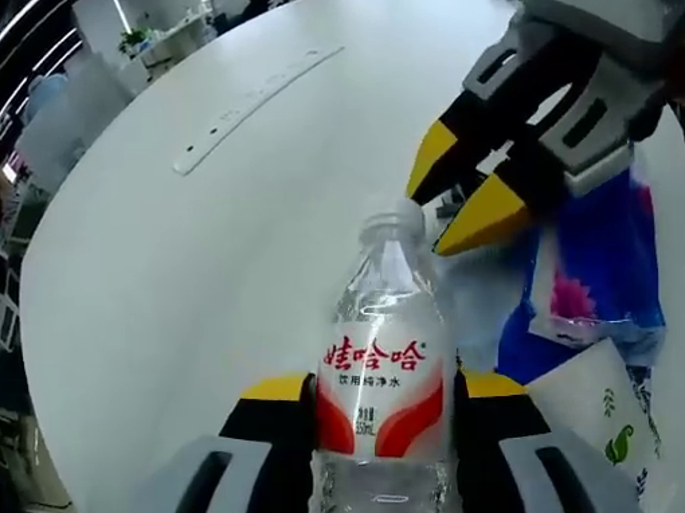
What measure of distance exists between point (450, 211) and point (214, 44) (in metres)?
0.820

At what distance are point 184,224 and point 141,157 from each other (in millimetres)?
212

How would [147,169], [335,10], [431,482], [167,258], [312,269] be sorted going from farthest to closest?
[335,10]
[147,169]
[167,258]
[312,269]
[431,482]

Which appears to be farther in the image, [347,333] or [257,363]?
[257,363]

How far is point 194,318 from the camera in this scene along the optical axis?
17.6 cm

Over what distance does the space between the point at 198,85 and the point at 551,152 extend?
1.784 ft

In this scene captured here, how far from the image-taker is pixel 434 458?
0.074 metres

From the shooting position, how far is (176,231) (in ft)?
0.721

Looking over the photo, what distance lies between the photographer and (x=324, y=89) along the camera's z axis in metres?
0.279

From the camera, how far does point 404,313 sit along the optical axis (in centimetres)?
9.7

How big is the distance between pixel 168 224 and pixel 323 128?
168 millimetres

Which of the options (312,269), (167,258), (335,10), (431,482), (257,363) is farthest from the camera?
(335,10)

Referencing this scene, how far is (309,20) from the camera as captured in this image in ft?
1.563

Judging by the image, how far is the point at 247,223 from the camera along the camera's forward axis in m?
0.203

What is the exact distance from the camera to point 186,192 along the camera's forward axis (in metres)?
0.242

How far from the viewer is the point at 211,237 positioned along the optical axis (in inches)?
8.10

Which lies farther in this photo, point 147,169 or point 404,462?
point 147,169

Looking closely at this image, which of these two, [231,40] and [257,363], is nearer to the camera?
[257,363]

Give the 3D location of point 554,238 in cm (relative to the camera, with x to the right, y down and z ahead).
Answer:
(10.6, -0.9, 11.5)

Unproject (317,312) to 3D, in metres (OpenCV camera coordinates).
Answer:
(-0.014, 0.032, 0.161)

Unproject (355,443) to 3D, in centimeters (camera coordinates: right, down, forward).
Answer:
(0.2, 6.0, 7.8)

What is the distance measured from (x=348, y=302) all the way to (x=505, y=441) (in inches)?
2.84

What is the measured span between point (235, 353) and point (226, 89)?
1.232 feet
